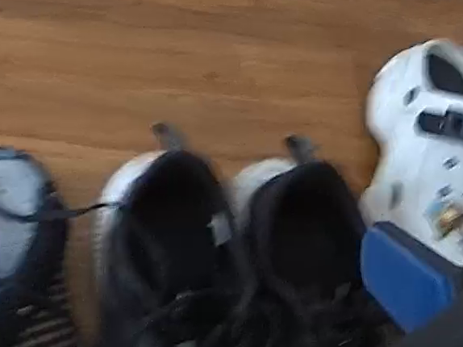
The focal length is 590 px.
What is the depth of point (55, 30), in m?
0.504
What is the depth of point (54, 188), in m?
0.387
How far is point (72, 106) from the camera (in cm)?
46.6
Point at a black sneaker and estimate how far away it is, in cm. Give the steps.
Location: (174, 274)
Opposite edges: (95, 262), (244, 256)
Apparent size = √((244 − 95)² + (262 − 256)²) = 149 px
True size ≈ 8.9 cm
Distance from the camera = focal length × true size / apparent size = 590 × 8.9 / 149 = 35.2 cm
